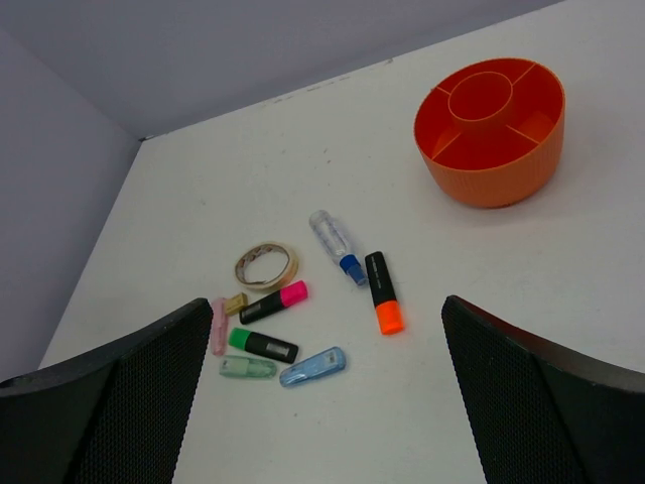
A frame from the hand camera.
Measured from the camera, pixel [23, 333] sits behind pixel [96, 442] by 68.4 cm.
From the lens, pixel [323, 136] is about 66.6 cm away.
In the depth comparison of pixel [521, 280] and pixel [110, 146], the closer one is pixel [521, 280].
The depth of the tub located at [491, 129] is 39.5 cm.
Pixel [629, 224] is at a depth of 38.3 cm.
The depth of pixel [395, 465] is 37.7 cm.
